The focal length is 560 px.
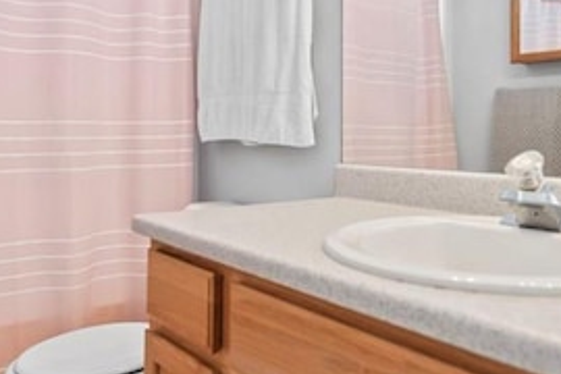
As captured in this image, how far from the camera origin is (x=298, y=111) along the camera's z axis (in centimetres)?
160

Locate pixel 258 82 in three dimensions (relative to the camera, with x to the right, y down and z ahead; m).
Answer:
(-0.06, -0.33, 1.71)

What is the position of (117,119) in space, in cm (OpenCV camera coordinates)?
(-55, -24, 196)

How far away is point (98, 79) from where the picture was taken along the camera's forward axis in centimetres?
191

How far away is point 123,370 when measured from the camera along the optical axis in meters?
1.48

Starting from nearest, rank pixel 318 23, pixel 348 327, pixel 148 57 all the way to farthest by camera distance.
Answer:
1. pixel 348 327
2. pixel 318 23
3. pixel 148 57

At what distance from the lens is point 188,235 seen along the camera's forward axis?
40.2 inches

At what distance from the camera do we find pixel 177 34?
2012 millimetres

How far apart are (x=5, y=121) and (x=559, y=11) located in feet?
5.19

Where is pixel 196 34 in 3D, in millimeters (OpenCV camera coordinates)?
(-307, -573, 2068)

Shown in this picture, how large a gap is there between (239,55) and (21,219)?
2.77 ft

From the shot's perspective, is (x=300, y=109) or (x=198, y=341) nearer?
(x=198, y=341)

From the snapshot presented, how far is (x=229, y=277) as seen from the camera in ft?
3.19

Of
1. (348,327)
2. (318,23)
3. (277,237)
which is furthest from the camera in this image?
(318,23)

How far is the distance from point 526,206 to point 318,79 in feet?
2.74

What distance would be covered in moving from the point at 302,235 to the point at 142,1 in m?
1.33

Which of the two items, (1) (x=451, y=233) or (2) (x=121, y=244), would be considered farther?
(2) (x=121, y=244)

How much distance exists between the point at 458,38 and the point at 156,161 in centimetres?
118

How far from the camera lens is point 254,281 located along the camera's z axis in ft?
3.02

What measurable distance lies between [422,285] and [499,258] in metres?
0.37

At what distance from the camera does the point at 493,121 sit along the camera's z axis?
3.84ft

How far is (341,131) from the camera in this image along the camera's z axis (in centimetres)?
154

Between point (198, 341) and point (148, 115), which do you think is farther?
point (148, 115)
